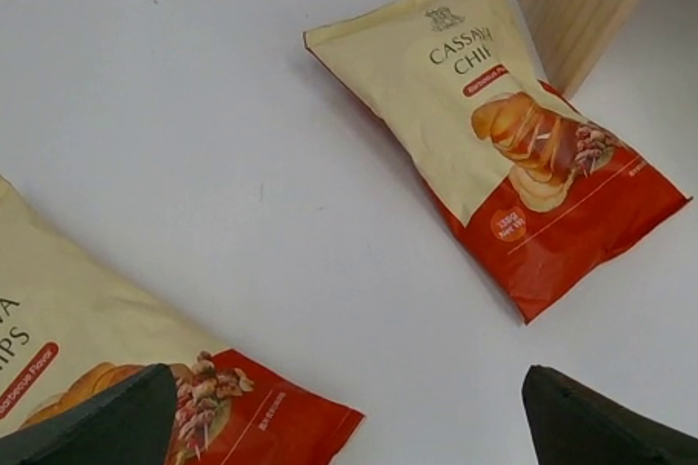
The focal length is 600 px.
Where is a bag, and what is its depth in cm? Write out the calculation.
Position in the image: (541, 193)
Endpoints: (397, 3), (605, 260)
Size in pixels = sqrt((605 - 397)^2 + (260 - 3)^2) = 331 px
Physical size: about 26.4 cm
Distance from the camera = focal length * physical size / size in pixels = 600 * 26.4 / 331 = 47.9 cm
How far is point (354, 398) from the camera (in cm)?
40.6
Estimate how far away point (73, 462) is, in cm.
9.5
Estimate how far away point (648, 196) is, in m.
0.471
